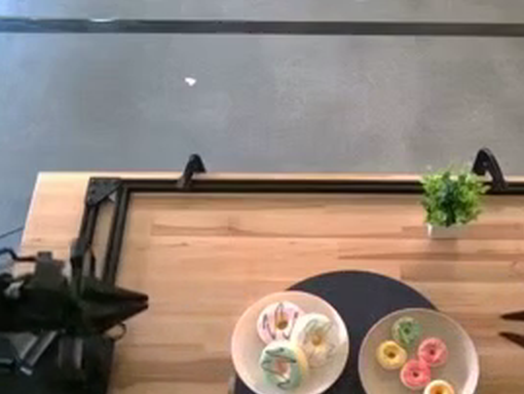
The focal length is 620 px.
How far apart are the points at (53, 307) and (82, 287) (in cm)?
6.9
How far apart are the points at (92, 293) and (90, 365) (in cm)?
9.1
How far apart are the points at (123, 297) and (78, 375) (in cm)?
11.1
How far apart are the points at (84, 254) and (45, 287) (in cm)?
9.5
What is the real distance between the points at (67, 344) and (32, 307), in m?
0.07
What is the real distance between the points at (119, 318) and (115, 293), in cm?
3.2
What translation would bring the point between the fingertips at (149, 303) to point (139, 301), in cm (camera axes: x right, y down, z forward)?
-1.3, -0.2, 0.0
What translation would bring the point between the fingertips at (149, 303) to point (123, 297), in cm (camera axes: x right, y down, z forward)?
-3.0, -0.8, -0.8
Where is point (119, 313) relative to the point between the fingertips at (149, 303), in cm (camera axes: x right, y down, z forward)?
-2.9, 1.1, -2.3
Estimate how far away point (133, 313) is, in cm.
78.6
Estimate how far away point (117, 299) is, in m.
0.79
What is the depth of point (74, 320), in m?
0.75
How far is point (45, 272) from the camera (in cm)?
71.3
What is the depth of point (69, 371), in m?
0.73
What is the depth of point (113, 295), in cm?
78.6
